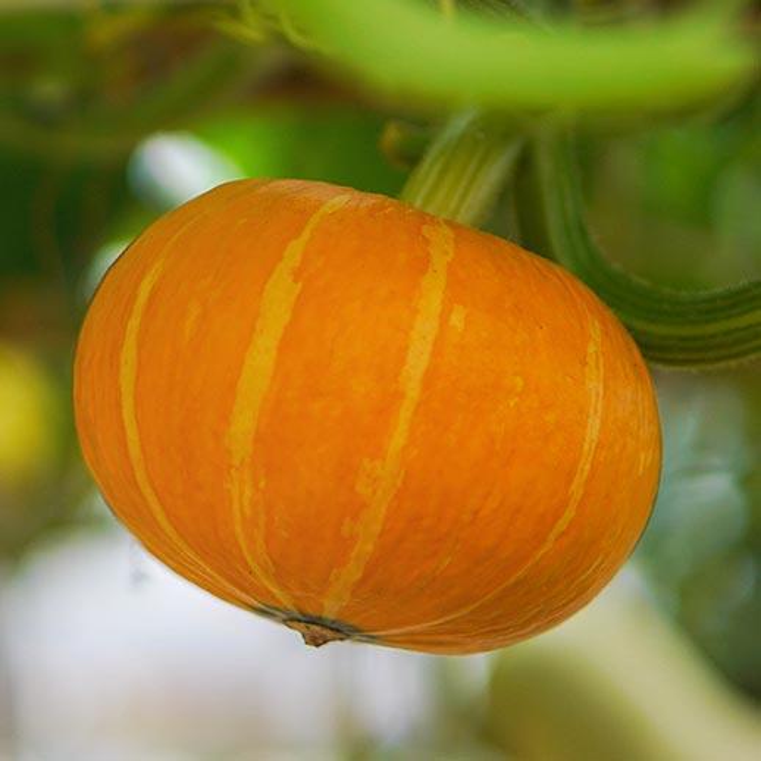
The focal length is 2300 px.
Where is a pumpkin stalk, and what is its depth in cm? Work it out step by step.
Location: (464, 168)
Edges: (423, 210), (506, 124)
Apparent size = sqrt((506 - 423)^2 + (210 - 124)^2) = 120 px
Physical size: about 3.7 cm
Distance from the camera = focal length * physical size / apparent size = 2300 * 3.7 / 120 = 70.9 cm
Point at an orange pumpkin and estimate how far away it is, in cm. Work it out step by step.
Location: (366, 419)
Edges: (84, 326), (648, 511)
Apparent size = sqrt((648 - 84)^2 + (511 - 326)^2) = 594 px
Physical size: about 16.9 cm
Distance from the camera = focal length * physical size / apparent size = 2300 * 16.9 / 594 = 65.4 cm
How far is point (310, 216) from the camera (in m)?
0.672
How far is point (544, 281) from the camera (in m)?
0.674
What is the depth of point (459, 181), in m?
0.713
